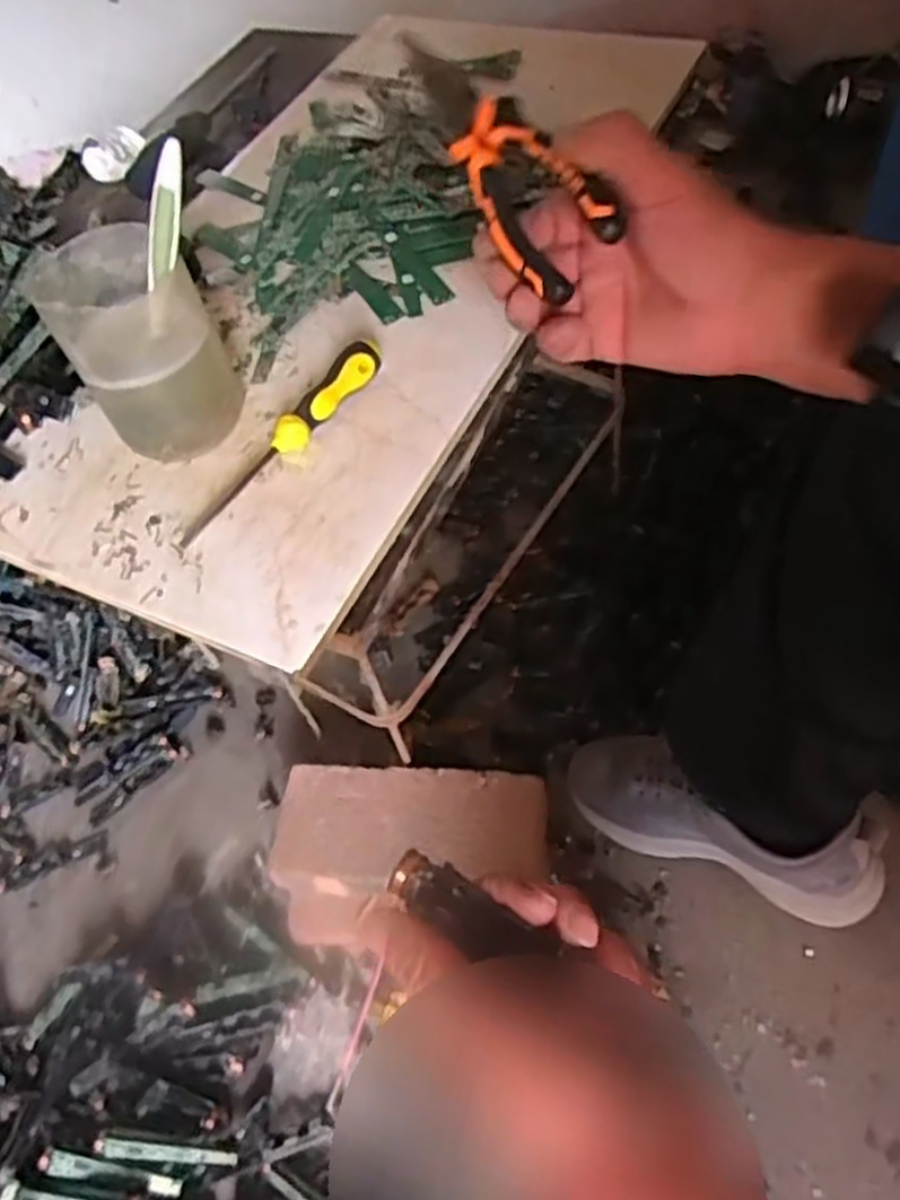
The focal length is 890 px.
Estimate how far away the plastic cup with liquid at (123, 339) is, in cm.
48.6
